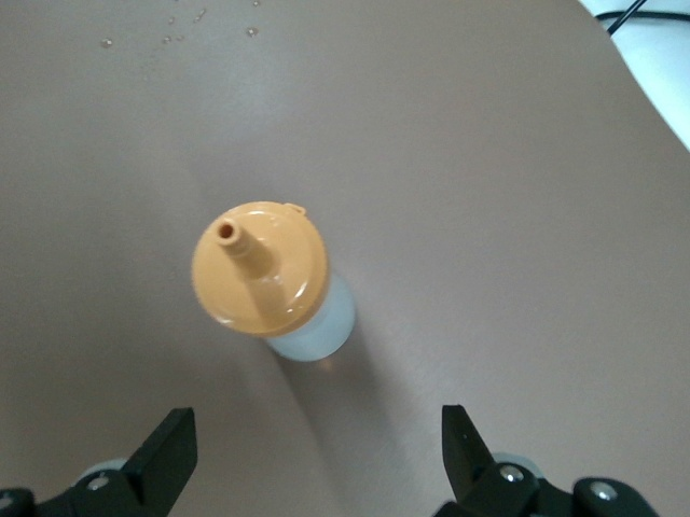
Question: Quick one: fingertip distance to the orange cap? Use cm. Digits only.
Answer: 6.3

